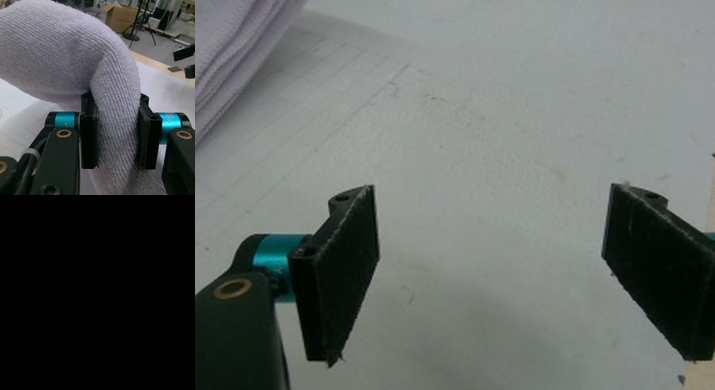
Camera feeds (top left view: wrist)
<question>For this image, is pixel x=149, y=25 less than 100cm away from the camera?</question>
<answer>No</answer>
<question>Pick the nearer of pixel x=15, y=110 and the folded towel at x=62, y=64.</question>
<answer>folded towel at x=62, y=64</answer>
<question>Pixel x=183, y=155 — depth, in cm? Digits only.</question>
<answer>5.9</answer>
<question>Find the depth of pixel x=83, y=19. Use cm. Digits only.</question>
<answer>8.5</answer>
<question>Tell me: pixel x=167, y=43 or pixel x=153, y=180, which is nearer the camera?</question>
<answer>pixel x=153, y=180</answer>
<question>What's the spatial distance between pixel x=83, y=19 and the folded towel at x=62, y=64, in cm? Digits only.</question>
<answer>2.4</answer>
